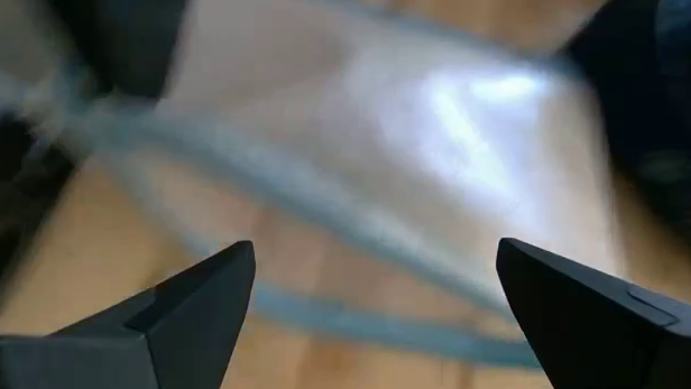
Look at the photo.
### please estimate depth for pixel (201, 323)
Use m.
0.075

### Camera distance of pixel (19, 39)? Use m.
0.206

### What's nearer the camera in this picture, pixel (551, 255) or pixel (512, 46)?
pixel (551, 255)

